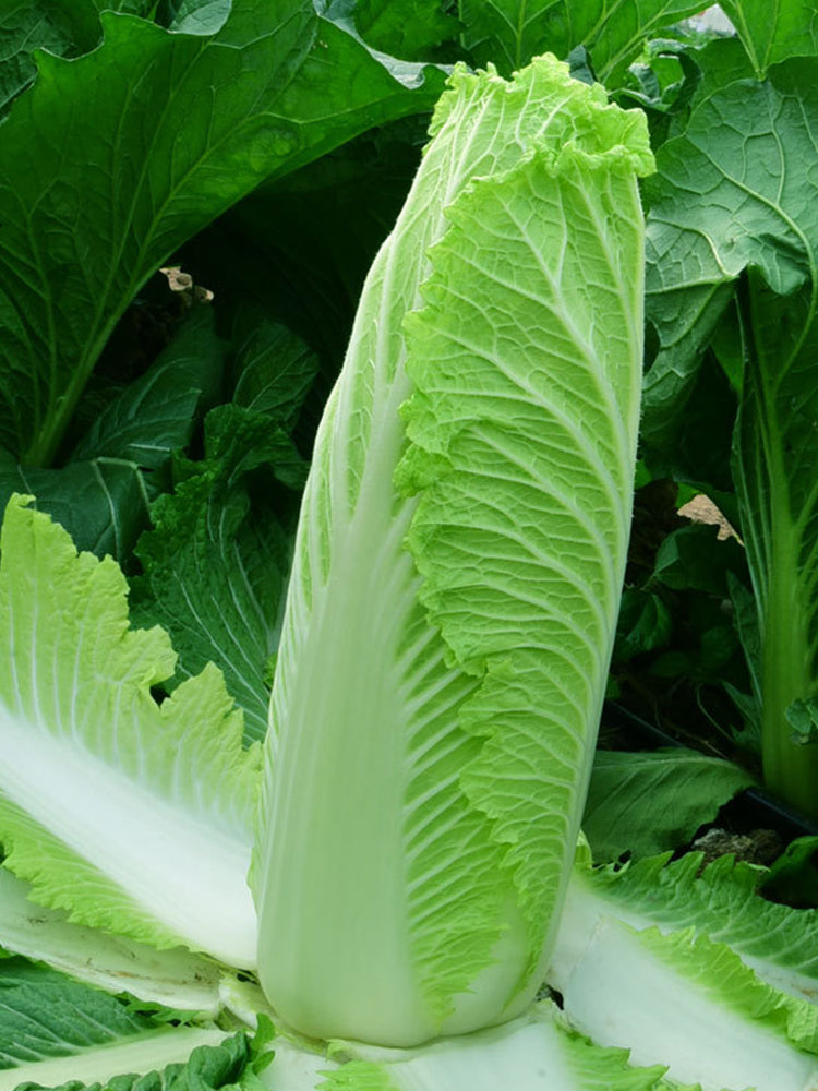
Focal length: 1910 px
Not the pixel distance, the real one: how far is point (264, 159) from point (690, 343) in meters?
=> 0.223
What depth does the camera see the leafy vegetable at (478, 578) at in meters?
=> 0.639
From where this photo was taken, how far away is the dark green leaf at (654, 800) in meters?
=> 0.876
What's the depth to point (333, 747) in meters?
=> 0.659
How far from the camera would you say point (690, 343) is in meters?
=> 0.810
